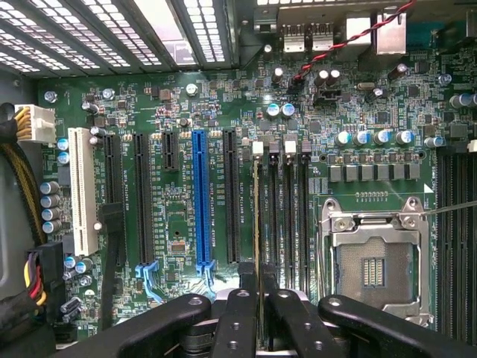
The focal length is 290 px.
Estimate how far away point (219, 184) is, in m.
0.21
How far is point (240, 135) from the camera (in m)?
0.20
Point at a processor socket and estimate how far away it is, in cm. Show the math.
Pixel: (372, 260)
Edge pixels: (330, 264), (429, 259)
Span in the image = √((429 − 330)² + (264 − 259)²) = 99 px
Actual span ≈ 6.8 cm
Depth = focal length × actual span ÷ span in the image = 290 × 6.8 ÷ 99 = 19.9 cm
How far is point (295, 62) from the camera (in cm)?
20.0
